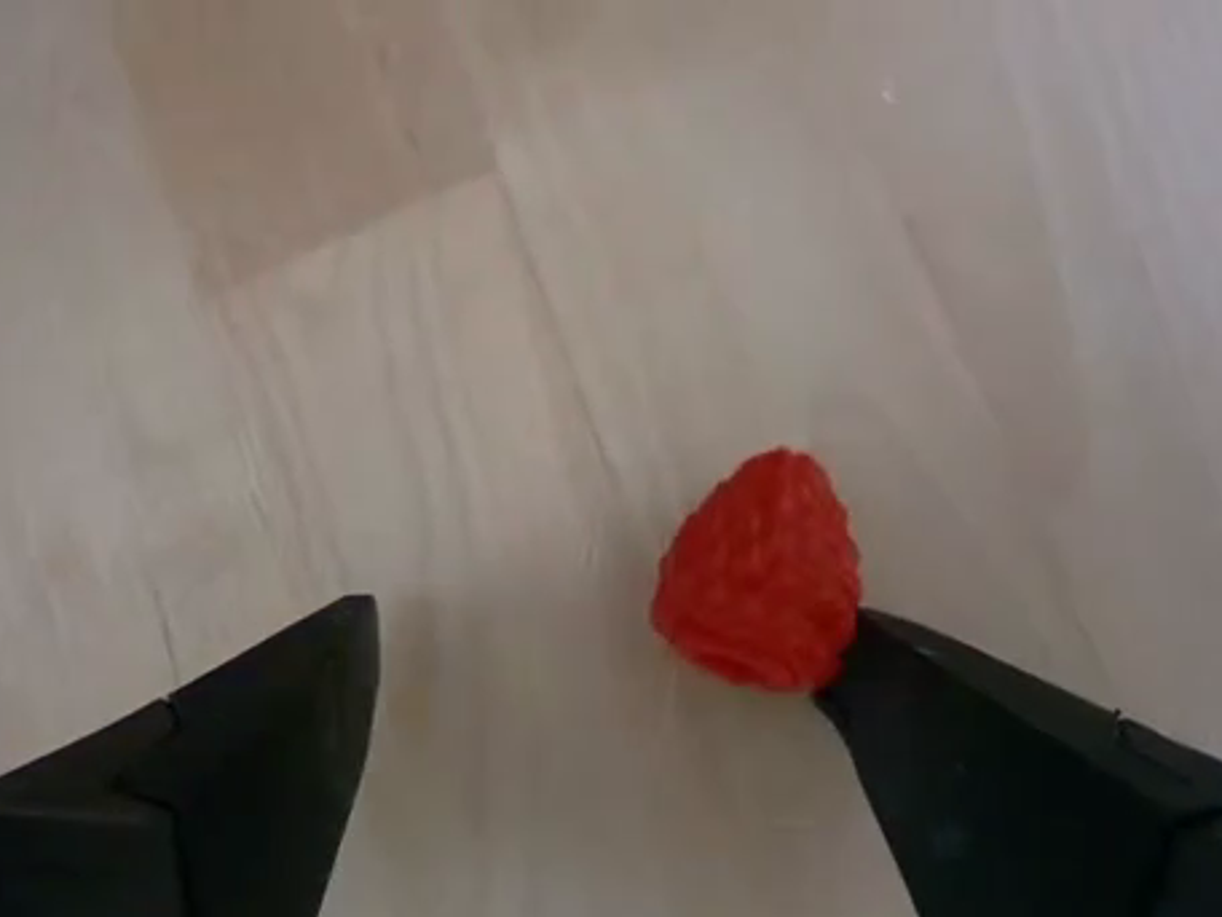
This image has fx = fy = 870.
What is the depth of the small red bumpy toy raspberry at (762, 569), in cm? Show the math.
Actual size ≈ 2.6 cm
Edge pixels: (741, 685), (785, 448)
Apparent size = √((785 − 741)² + (685 − 448)²) = 241 px
Depth = focal length × actual size ÷ apparent size = 870 × 2.6 ÷ 241 = 9.4 cm
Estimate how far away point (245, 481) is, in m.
0.11
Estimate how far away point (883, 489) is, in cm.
10.2
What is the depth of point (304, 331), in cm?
11.4
